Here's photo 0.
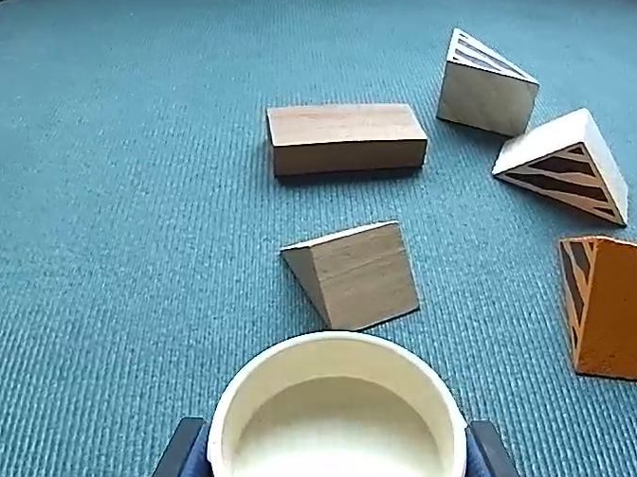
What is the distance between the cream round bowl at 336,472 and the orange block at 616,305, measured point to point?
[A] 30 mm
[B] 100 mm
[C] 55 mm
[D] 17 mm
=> B
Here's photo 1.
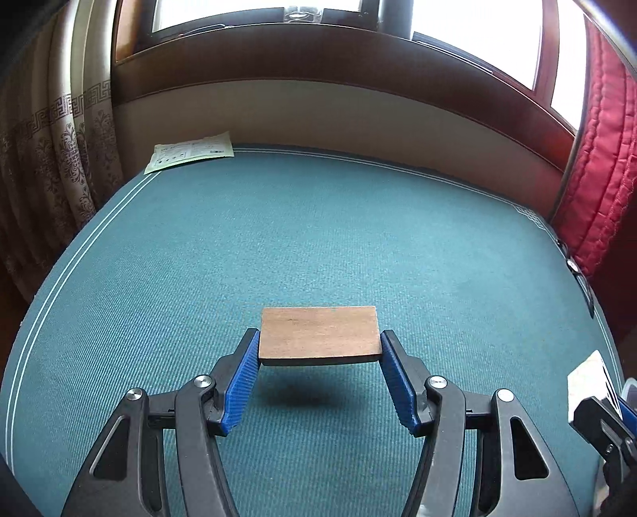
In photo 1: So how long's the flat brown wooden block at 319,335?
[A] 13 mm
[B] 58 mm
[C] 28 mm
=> B
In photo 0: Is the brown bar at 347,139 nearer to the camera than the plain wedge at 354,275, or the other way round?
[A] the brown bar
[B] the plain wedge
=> B
